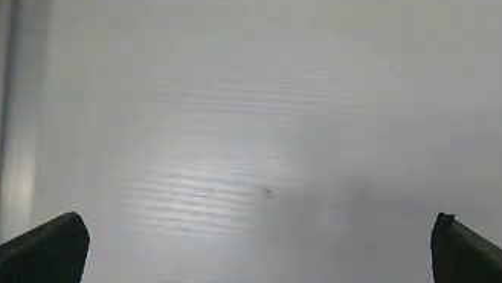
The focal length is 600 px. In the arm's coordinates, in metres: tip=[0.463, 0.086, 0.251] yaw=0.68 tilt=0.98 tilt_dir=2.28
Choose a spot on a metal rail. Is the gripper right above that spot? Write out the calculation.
Metal rail: pixel (22, 14)
Where the gripper would land: (287, 218)
Error right in the image: about -0.185 m
Error up in the image: about 0.138 m
Image right, in the arm's axes = (cos(yaw), sin(yaw)) = (cos(0.68), sin(0.68)) = (0.778, 0.629)
Image up, in the arm's axes = (-sin(yaw), cos(yaw)) = (-0.629, 0.778)
Move = error right * image right + error up * image up = -0.185 * (0.778, 0.629) + 0.138 * (-0.629, 0.778) = (-0.231, -0.009) m
New position = tip + move = (0.463, 0.086) + (-0.231, -0.009) = (0.232, 0.077) m
Distance to move = sqrt((-0.231)^2 + (-0.009)^2) = 0.231 m
Lined up (within 0.02 m)? 0.231 >= 0.02, so no
